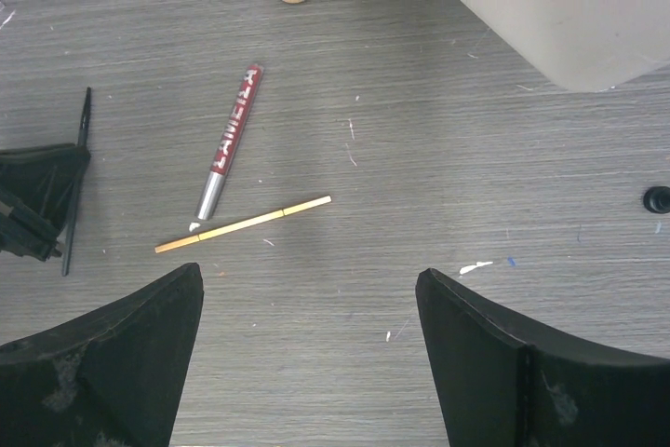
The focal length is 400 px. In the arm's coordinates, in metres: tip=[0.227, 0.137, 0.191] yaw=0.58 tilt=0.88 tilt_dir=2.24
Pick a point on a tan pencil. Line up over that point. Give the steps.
Tan pencil: at (281, 213)
Spot straight below the gripper: (334, 250)
Gap right in the picture ≈ -0.042 m
Gap up in the picture ≈ 0.030 m
Picture right, in the arm's axes = (cos(yaw), sin(yaw)) = (cos(0.58), sin(0.58)) = (0.836, 0.548)
Picture up, in the arm's axes = (-sin(yaw), cos(yaw)) = (-0.548, 0.836)
Move = gap right * picture right + gap up * picture up = -0.042 * (0.836, 0.548) + 0.030 * (-0.548, 0.836) = (-0.052, 0.002) m
New position = tip + move = (0.227, 0.137) + (-0.052, 0.002) = (0.175, 0.139) m
Distance to move = sqrt((-0.052)^2 + 0.002^2) = 0.052 m
Lined up to begin with (within 0.02 m)? 0.052 >= 0.02, so no
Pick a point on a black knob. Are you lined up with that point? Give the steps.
Black knob: at (662, 199)
Spot straight below the gripper: (334, 250)
Gap right in the picture ≈ 0.248 m
Gap up in the picture ≈ 0.039 m
Picture right, in the arm's axes = (cos(yaw), sin(yaw)) = (cos(0.58), sin(0.58)) = (0.836, 0.548)
Picture up, in the arm's axes = (-sin(yaw), cos(yaw)) = (-0.548, 0.836)
Move = gap right * picture right + gap up * picture up = 0.248 * (0.836, 0.548) + 0.039 * (-0.548, 0.836) = (0.186, 0.169) m
New position = tip + move = (0.227, 0.137) + (0.186, 0.169) = (0.413, 0.306) m
Distance to move = sqrt(0.186^2 + 0.169^2) = 0.251 m
Lined up (within 0.02 m)? 0.251 >= 0.02, so no
